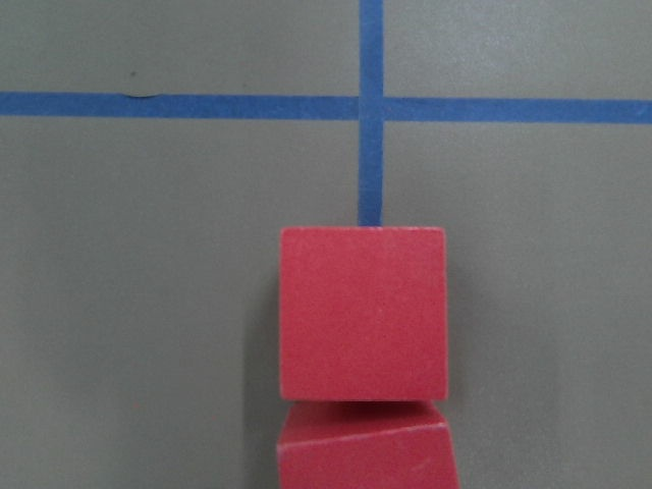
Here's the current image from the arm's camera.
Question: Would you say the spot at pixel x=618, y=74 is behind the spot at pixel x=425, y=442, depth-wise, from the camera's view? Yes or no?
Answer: Yes

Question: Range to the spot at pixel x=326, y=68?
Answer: 7.7 inches

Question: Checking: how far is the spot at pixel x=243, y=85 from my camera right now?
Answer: 7.7 inches

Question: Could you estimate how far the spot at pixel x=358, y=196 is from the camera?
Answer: 7.6 inches

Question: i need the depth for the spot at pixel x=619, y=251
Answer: 7.4 inches

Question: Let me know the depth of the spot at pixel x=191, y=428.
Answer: 7.4 inches

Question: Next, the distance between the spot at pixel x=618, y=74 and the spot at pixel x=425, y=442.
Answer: 6.6 inches

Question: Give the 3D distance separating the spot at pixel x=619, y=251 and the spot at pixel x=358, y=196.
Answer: 4.2 inches

